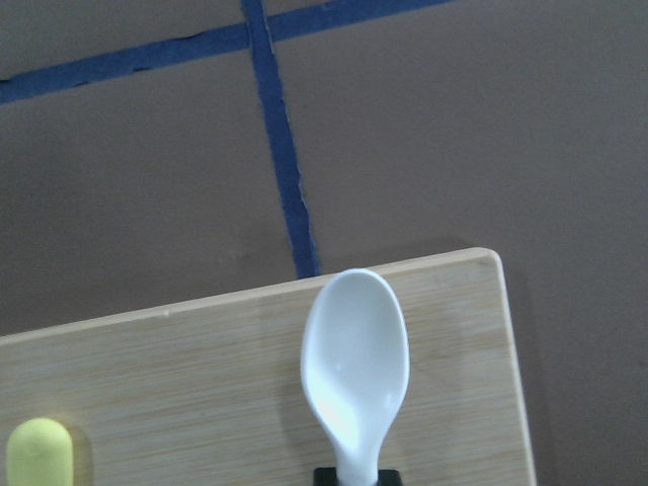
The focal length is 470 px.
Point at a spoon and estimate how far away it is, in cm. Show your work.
Position in the image: (354, 346)
Opposite edges: (302, 377), (408, 377)
Apparent size = 408 - 302 = 106 px
True size ≈ 3.4 cm
Distance = focal length * true size / apparent size = 470 * 3.4 / 106 = 15.1 cm
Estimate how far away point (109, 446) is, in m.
0.168
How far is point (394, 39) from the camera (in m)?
0.178
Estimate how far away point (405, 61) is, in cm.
17.8
